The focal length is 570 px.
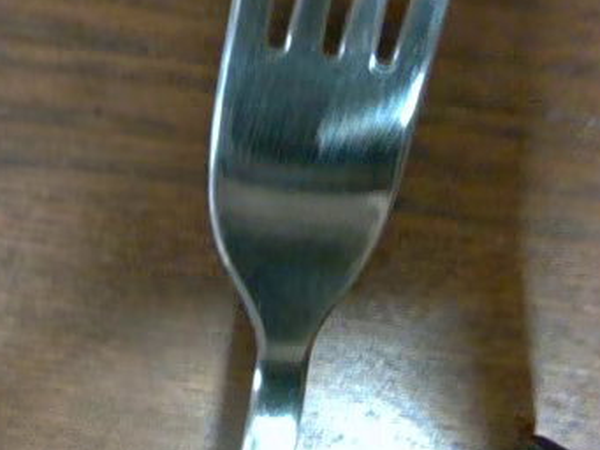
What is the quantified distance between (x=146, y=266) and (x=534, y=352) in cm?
6.2

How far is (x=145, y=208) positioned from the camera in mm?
80

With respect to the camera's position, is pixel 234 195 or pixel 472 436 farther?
pixel 472 436

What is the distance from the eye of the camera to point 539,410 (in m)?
0.098

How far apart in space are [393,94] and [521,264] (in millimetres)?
33

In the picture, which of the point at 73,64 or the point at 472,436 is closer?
the point at 73,64

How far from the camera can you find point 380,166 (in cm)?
7.8

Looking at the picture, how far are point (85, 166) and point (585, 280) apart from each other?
0.076 metres

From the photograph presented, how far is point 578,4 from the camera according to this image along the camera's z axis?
7.9cm

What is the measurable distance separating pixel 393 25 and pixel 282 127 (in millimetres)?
20

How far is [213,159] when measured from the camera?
7.5 cm

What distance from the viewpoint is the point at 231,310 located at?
86 mm

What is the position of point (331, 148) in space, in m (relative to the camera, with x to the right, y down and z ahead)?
(0.004, -0.010, 0.076)

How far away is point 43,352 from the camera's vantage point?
8.5 cm

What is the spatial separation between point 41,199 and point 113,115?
16mm

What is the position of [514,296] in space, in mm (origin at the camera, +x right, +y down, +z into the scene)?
(32, 11, 91)

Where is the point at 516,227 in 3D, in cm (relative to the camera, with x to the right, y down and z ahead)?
(3.1, 0.1, 8.8)

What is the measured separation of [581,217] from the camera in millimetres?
88

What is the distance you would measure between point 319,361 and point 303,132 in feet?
0.121

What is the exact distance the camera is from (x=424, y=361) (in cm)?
9.3
